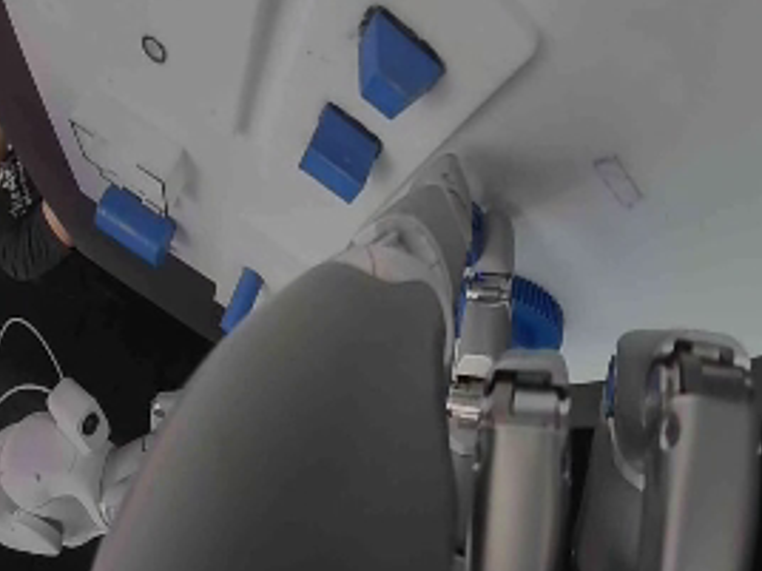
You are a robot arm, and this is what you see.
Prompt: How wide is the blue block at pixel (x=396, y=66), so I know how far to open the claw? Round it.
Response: About 2 cm

